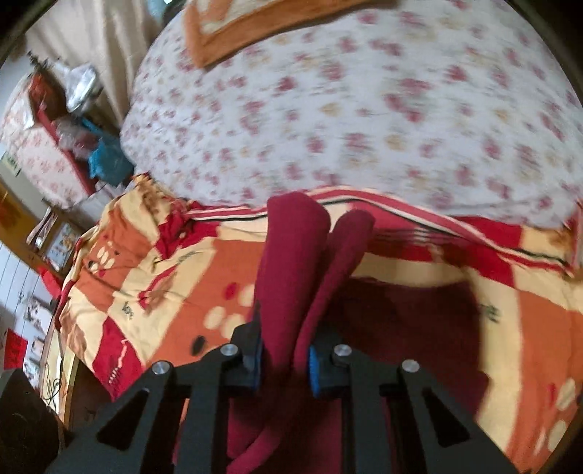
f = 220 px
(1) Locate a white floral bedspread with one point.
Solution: (364, 109)
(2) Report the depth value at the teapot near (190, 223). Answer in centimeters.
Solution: Not in the image
